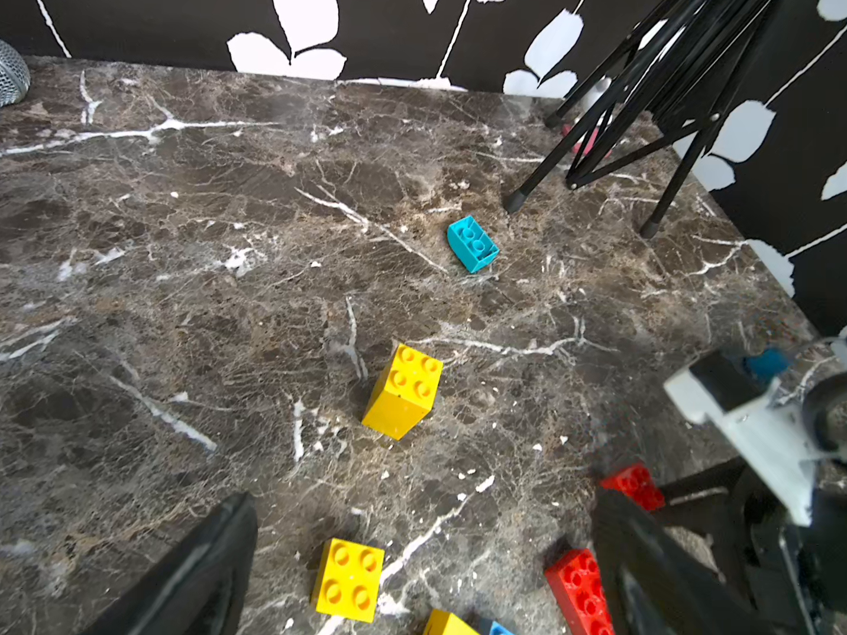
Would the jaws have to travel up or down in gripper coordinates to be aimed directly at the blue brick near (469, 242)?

down

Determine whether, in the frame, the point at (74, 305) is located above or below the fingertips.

Above

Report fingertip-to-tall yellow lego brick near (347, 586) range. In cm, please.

16.5

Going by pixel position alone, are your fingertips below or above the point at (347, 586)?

Above

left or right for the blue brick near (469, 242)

right

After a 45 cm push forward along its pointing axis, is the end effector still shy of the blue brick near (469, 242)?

No

